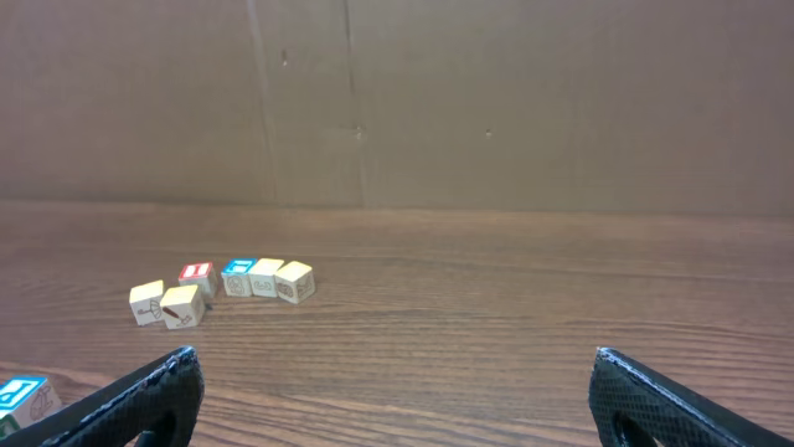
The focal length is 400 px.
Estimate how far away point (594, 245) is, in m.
0.50
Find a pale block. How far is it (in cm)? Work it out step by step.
Pixel: (295, 287)
Opposite edges: (291, 263), (299, 302)
Apparent span = √((299 - 291)² + (302 - 263)²) = 40 px
Physical span ≈ 4.3 cm
Depth = focal length · physical span / apparent span = 400 · 4.3 / 40 = 43.0 cm
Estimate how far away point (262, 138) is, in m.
0.64
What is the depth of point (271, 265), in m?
0.44
